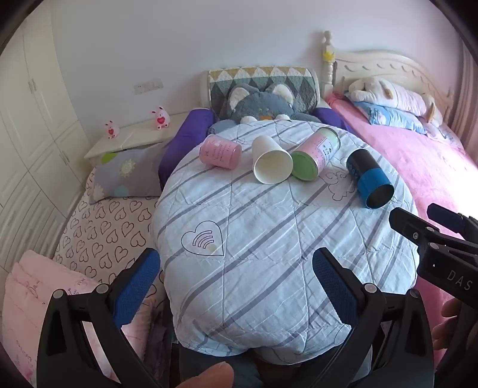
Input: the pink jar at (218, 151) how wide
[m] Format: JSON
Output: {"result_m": 0.06}
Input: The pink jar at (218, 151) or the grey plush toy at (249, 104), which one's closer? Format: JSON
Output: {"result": "pink jar"}
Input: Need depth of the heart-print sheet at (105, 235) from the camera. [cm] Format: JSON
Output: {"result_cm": 82}
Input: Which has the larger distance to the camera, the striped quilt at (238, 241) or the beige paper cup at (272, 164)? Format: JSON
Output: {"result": "beige paper cup"}
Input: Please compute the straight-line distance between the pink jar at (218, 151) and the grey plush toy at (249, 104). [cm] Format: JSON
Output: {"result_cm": 70}
